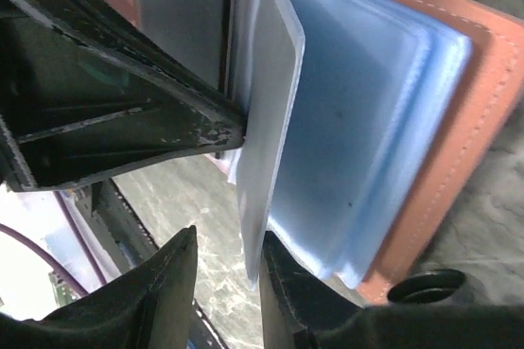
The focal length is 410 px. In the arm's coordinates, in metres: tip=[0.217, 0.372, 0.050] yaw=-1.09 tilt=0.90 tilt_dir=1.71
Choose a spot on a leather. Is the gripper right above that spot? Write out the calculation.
Leather: pixel (509, 40)
Going straight down, the gripper lands at: (278, 208)
Gap right in the image ≈ 0.060 m
Gap up in the image ≈ 0.079 m
Image right, in the arm's axes = (cos(yaw), sin(yaw)) = (cos(-1.09), sin(-1.09)) = (0.462, -0.887)
Image up, in the arm's axes = (-sin(yaw), cos(yaw)) = (0.887, 0.462)
Move = gap right × image right + gap up × image up = 0.060 × (0.462, -0.887) + 0.079 × (0.887, 0.462) = (0.098, -0.017) m
New position = tip + move = (0.217, 0.372) + (0.098, -0.017) = (0.315, 0.355) m
Distance to move = √(0.098² + (-0.017)²) = 0.099 m
Lined up (within 0.02 m)? 0.099 ≥ 0.02, so no
